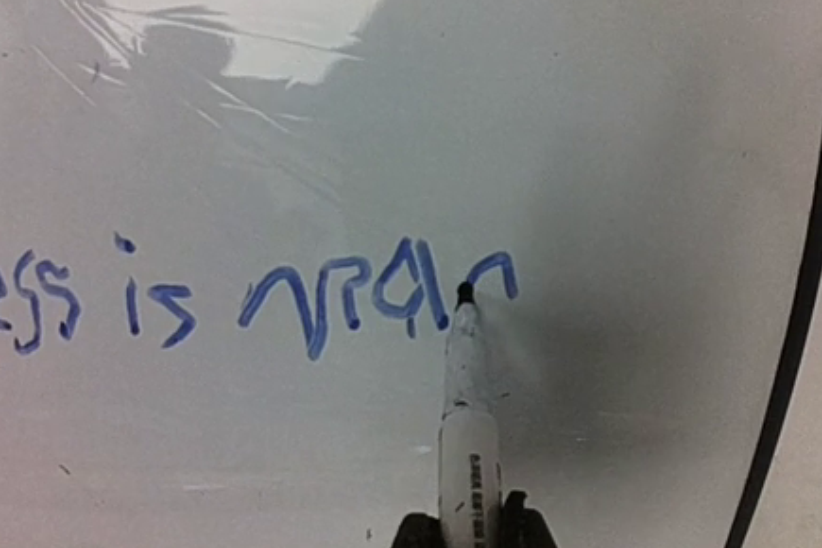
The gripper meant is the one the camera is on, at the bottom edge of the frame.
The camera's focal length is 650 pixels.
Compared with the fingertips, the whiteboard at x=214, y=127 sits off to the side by 0.051 metres to the left.
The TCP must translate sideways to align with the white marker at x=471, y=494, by 0.002 metres to the left.
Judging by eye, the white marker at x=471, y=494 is 0.090 metres from the camera.
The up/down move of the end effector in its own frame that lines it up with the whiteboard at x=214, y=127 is 0.050 metres up.
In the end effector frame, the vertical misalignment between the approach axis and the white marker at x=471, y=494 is 0.011 metres up.
